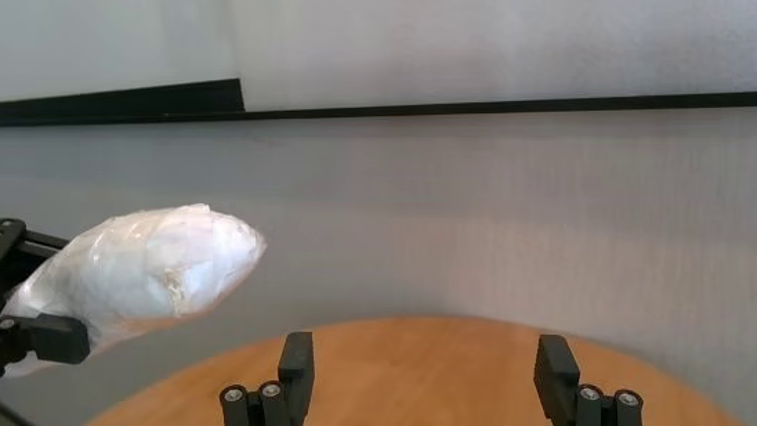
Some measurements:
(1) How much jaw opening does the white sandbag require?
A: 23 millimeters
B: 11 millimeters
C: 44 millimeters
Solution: C: 44 millimeters
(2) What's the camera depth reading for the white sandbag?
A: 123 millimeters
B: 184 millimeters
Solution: B: 184 millimeters
